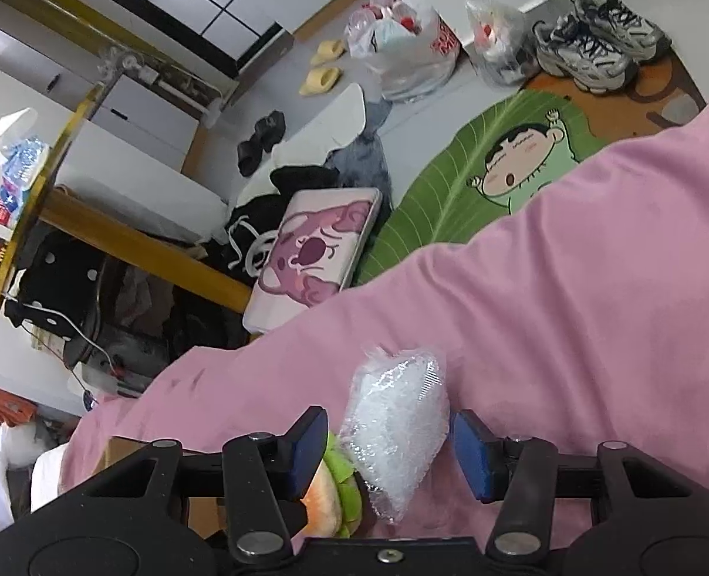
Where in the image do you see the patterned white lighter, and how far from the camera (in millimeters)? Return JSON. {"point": null, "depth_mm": null}
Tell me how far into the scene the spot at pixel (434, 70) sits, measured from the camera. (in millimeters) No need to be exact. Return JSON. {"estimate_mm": 1012}
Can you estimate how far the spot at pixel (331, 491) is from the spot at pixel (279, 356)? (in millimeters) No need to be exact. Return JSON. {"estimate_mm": 122}
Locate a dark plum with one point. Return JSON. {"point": null}
